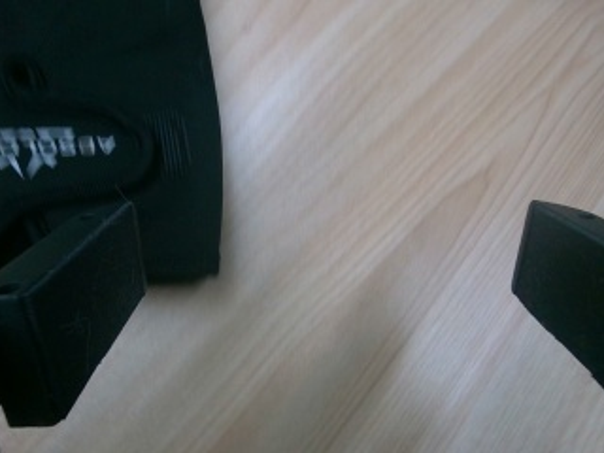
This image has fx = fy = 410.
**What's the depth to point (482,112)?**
Close to 0.165 m.

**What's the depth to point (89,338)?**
Close to 0.072 m.

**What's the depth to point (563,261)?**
Close to 0.079 m.

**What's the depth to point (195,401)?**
Close to 0.123 m.

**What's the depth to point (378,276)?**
Close to 0.140 m.

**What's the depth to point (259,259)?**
Close to 0.139 m.

